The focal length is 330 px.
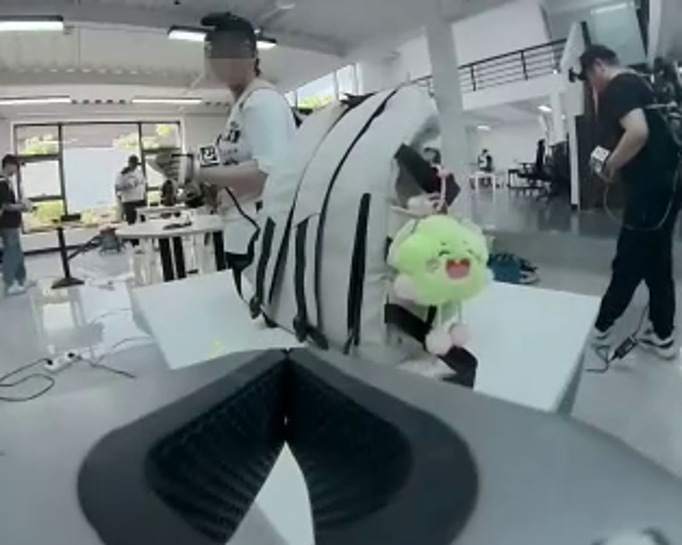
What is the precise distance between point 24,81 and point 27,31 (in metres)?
1.131

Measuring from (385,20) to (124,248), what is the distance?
16.374 feet

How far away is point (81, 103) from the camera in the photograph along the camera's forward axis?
3.267m

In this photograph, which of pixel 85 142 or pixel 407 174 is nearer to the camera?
pixel 407 174

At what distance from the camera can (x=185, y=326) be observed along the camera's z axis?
1.822ft

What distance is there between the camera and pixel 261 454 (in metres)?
0.095

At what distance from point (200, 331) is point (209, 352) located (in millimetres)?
82

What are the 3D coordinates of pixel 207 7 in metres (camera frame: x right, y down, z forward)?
(-1.271, -2.555, 2.323)

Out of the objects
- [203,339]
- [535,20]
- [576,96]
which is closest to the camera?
[203,339]

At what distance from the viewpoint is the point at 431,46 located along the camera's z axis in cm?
304.3

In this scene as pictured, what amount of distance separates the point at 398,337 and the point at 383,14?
3.989 m

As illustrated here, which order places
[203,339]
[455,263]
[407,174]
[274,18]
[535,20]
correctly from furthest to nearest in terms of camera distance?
[535,20], [274,18], [203,339], [407,174], [455,263]

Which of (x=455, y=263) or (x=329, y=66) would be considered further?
(x=329, y=66)

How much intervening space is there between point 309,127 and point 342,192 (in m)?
0.215

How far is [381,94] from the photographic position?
19.28 inches

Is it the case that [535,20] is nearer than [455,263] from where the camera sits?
No

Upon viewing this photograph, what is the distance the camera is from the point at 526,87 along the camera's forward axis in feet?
12.729

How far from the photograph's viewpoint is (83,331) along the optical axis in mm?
2078

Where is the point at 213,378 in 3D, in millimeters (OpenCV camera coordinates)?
(-32, 29, 83)

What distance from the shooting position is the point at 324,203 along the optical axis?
0.434 m

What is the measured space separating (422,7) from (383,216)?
3.916 m

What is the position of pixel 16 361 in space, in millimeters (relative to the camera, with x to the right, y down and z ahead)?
(-2026, 718, 1543)

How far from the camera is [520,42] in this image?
3.468 metres
